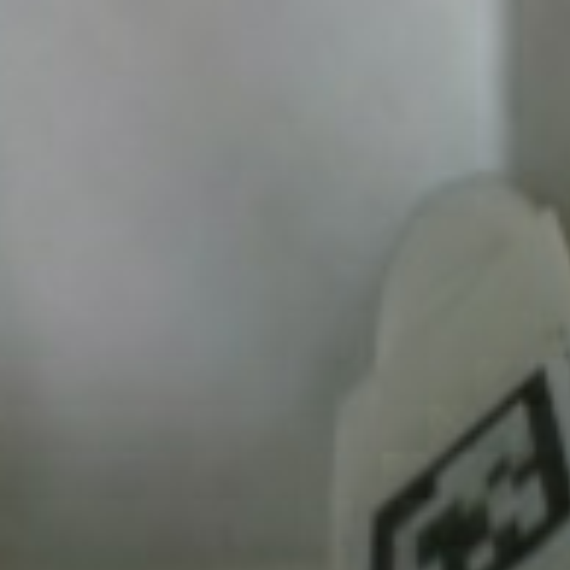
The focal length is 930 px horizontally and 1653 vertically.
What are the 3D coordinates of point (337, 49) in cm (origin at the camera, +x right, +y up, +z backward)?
(0.8, 2.0, -14.1)

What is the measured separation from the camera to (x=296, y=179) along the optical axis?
14.5 centimetres

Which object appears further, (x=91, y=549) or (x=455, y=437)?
(x=91, y=549)

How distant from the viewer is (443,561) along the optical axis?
0.274 ft

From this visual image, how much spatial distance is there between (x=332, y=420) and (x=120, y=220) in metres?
0.04

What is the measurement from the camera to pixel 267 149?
0.14 metres

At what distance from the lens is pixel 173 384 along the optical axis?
0.497ft

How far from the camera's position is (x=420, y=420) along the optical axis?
0.10m

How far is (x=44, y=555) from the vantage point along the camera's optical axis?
0.16 meters

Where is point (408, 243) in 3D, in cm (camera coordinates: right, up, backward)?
(1.9, 0.4, -14.0)

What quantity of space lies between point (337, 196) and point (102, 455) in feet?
0.15

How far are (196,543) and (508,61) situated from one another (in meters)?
0.07

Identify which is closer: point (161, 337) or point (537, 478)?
point (537, 478)

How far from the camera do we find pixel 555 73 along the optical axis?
5.42 inches

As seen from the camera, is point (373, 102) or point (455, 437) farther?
point (373, 102)

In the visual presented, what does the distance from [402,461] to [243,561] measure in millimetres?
56

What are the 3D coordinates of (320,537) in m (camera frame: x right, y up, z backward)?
(0.006, -0.023, -0.153)

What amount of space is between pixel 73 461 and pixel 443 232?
0.06 meters

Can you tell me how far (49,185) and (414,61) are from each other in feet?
0.18

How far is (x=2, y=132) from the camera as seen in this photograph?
0.485ft

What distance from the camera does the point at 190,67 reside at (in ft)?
0.47
